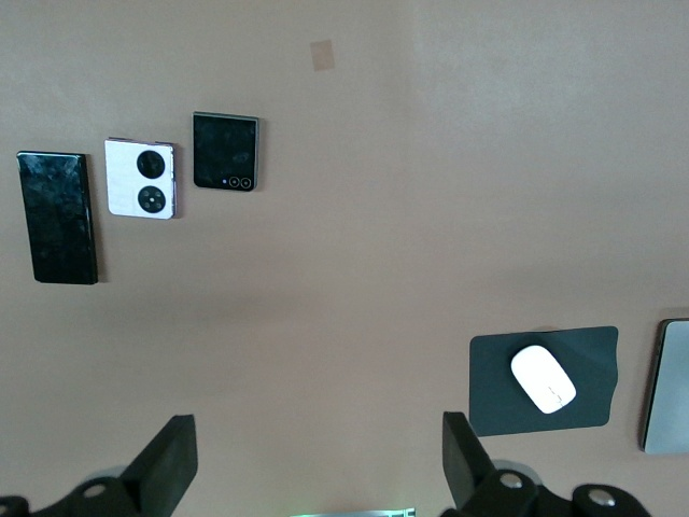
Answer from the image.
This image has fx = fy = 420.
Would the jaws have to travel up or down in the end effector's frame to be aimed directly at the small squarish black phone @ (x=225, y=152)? up
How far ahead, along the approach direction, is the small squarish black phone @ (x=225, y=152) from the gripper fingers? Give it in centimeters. 32.5
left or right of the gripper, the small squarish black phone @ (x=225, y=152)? left
